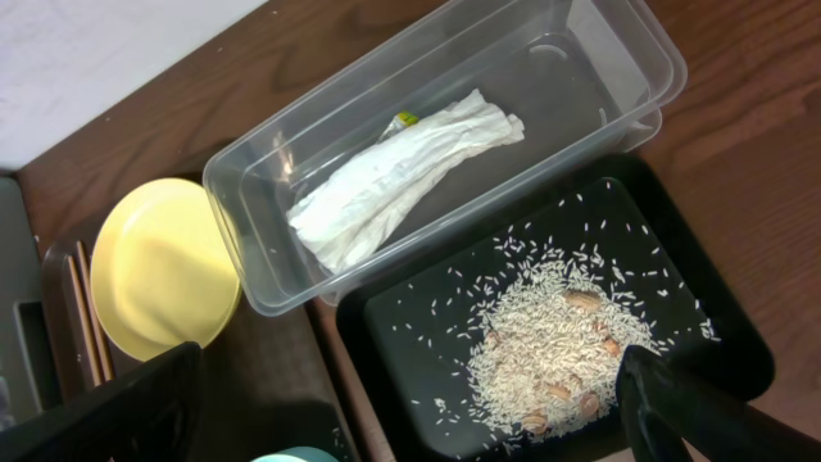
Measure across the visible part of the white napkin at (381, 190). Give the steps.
True span ~ 19.5 cm
Opposite edges: (307, 247), (494, 105)
Span in the image = sqrt((494 - 307)**2 + (247 - 105)**2) = 235 px
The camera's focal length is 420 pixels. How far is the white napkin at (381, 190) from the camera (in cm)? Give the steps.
Depth = focal length * true span / span in the image = 420 * 19.5 / 235 = 34.9 cm
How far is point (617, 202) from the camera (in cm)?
33.4
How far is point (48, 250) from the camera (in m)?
0.48
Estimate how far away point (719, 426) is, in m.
0.07
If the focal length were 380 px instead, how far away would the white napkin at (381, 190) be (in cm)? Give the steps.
Depth = focal length * true span / span in the image = 380 * 19.5 / 235 = 31.5 cm
